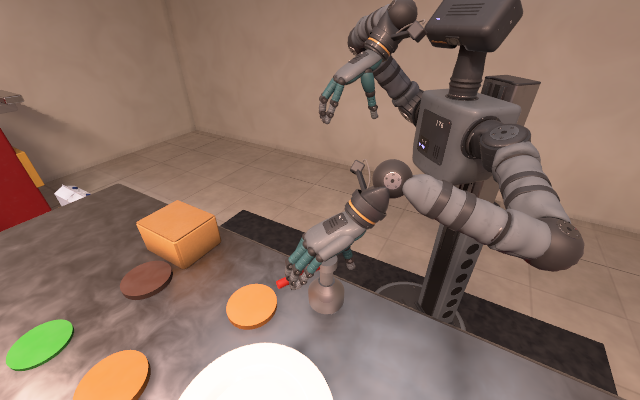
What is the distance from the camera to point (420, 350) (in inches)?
21.20

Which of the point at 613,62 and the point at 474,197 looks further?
the point at 613,62

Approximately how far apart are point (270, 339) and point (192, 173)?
2.831m

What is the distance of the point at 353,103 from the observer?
9.167ft

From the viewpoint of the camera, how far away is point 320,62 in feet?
9.075

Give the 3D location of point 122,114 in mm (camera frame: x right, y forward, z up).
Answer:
(-2319, 3313, 1004)

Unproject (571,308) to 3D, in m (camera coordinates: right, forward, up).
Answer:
(1.421, 1.594, -0.613)

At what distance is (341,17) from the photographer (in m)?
2.476

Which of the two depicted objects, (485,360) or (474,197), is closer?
(474,197)

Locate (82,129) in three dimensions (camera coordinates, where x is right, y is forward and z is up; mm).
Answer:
(-2540, 3018, 754)

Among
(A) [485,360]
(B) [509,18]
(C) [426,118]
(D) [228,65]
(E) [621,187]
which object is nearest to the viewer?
(A) [485,360]

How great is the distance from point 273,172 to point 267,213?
0.764 metres

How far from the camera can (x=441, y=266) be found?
43.72 inches

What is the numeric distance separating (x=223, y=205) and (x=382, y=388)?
225.1 cm

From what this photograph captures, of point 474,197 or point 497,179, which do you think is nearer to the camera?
point 474,197

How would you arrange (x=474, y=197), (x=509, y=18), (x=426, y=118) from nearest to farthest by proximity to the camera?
(x=474, y=197), (x=509, y=18), (x=426, y=118)

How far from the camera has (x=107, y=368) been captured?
19.70 inches

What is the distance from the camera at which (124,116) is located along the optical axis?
333.7 cm

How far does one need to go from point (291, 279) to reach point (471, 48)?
0.625m

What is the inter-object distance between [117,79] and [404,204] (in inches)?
133.90

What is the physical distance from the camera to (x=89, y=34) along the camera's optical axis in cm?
285.8

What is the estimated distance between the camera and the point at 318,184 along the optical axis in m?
2.809

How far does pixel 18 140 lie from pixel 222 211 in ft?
6.809
